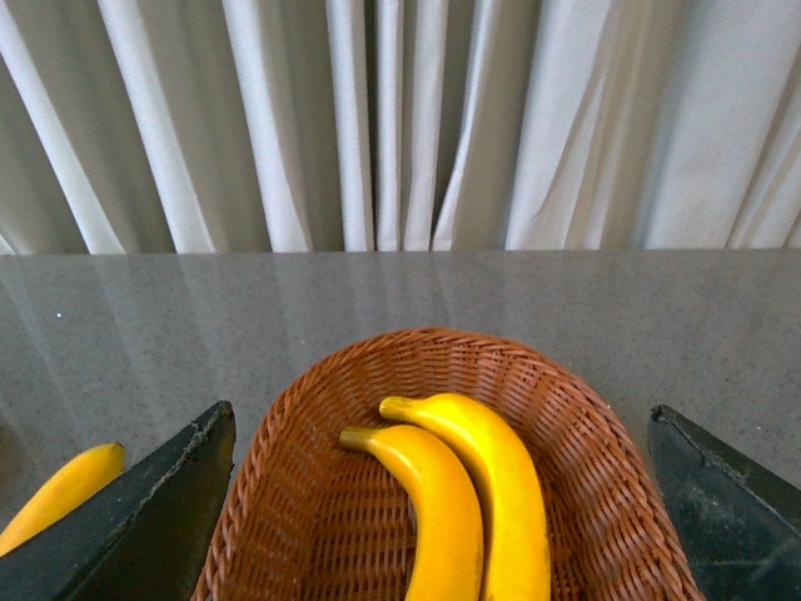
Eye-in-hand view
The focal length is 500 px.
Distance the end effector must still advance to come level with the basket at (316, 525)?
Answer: 0.133m
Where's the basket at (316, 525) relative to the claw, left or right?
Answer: Left
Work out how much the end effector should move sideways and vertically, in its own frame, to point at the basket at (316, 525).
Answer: Left 0.064m and down 0.216m
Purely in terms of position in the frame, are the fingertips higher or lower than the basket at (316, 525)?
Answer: Higher
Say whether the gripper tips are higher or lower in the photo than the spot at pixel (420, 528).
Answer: Higher
